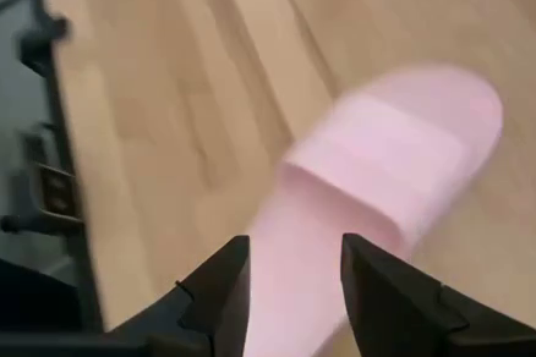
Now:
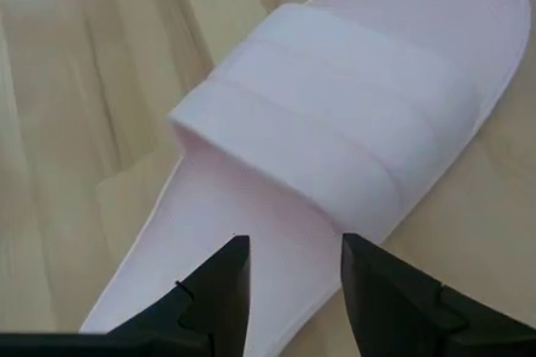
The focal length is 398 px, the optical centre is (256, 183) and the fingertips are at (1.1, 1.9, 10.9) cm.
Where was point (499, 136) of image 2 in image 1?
[486, 184]
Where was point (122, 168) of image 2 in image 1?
[213, 189]
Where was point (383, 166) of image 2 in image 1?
[418, 197]
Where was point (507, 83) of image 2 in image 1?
[491, 153]
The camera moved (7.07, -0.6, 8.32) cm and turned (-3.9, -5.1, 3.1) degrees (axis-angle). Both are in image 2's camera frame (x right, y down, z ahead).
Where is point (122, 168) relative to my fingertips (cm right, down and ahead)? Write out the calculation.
Same point in image 1: (213, 189)
Lens distortion: small
Corrected for the turn = (213, 189) rotated by (3.9, 5.1, -3.1) degrees = (248, 163)
Shift in x = 248 − 122 = 126 px
Pixels from centre = 248 − 256 = -8 px
Depth = (focal length × move right − pixels from centre × move ahead) ÷ shift = (398 × 7.07 − (-8) × 8.32) ÷ 126 = (2813.86 − (-66.56)) ÷ 126 = 2880.42 ÷ 126 = 22.9 cm
Right of the camera = (x − centre x) × depth ÷ focal length = (122 − 256) × 22.9 ÷ 398 = -7.7 cm
Down from the camera = (y − centre y) × depth ÷ focal length = (168 − 183) × 22.9 ÷ 398 = -0.9 cm
From the fingertips = (right, down, depth) − fingertips = (-7.7, -0.9, 22.9) − (1.1, 1.9, 10.9) = (-8.8, -2.8, 12.0) cm
Would closing now pinch that exact spot? no
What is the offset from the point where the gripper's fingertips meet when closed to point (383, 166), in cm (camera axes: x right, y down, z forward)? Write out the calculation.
Same point in image 1: (418, 197)
Lens distortion: small
Corrected for the turn = (418, 197) rotated by (3.9, 5.1, -3.1) degrees = (461, 160)
Shift in x = 461 − 383 = 78 px
Pixels from centre = 461 − 256 = 205 px
Depth = (focal length × move right − pixels from centre × move ahead) ÷ shift = (398 × 7.07 − 205 × 8.32) ÷ 78 = (2813.86 − 1705.6) ÷ 78 = 1108.26 ÷ 78 = 14.2 cm
Right of the camera = (x − centre x) × depth ÷ focal length = (383 − 256) × 14.2 ÷ 398 = 4.5 cm
Down from the camera = (y − centre y) × depth ÷ focal length = (166 − 183) × 14.2 ÷ 398 = -0.6 cm
From the fingertips = (right, down, depth) − fingertips = (4.5, -0.6, 14.2) − (1.1, 1.9, 10.9) = (3.4, -2.5, 3.3) cm
Would closing now pinch that exact spot? no
